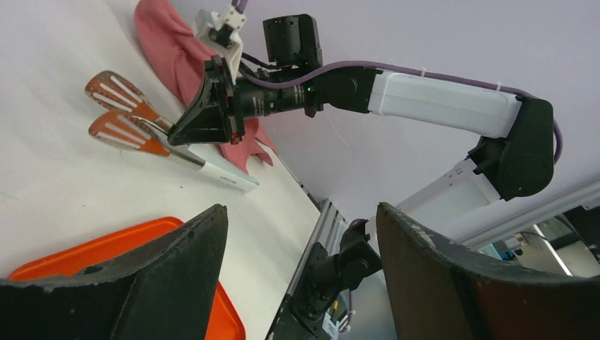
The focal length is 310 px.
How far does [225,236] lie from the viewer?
0.144 metres

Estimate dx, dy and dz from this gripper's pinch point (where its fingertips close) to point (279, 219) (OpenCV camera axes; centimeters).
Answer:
(-4.7, 7.7, 44.7)

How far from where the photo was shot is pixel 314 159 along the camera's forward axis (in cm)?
81.5

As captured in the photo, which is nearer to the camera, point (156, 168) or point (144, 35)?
point (156, 168)

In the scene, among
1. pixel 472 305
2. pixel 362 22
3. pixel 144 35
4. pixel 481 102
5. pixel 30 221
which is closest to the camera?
pixel 472 305

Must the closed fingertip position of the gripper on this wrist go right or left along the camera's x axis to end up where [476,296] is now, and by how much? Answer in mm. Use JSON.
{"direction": "right", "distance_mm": 37}

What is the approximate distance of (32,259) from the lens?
0.839 ft

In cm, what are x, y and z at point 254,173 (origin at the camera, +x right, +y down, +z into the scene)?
(-10.1, 0.6, 61.0)

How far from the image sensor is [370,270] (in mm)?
491

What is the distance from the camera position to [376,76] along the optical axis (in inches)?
14.88

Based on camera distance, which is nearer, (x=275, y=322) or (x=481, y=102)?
(x=481, y=102)

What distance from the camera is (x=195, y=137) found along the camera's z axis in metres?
0.420

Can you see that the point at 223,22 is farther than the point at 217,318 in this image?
No

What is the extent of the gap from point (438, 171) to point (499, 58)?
0.278 meters

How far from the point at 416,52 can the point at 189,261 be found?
2.327ft

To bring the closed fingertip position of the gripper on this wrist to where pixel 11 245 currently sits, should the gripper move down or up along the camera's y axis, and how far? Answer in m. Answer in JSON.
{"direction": "down", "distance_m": 0.043}

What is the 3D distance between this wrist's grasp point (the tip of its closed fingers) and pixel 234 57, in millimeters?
263

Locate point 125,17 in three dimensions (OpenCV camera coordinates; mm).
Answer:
(-327, -280, 551)

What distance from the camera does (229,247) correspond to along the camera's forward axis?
448mm

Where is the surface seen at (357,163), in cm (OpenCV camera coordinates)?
(13.6, -2.0, 79.2)

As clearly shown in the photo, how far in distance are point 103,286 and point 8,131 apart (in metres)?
0.352

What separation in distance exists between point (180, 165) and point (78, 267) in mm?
205

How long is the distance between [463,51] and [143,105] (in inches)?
25.12

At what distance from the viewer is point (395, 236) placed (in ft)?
0.381

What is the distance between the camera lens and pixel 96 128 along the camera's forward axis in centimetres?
30.3

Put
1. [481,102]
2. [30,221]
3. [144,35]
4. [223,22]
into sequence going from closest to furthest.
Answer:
[30,221] < [223,22] < [481,102] < [144,35]

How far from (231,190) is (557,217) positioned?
2.806ft
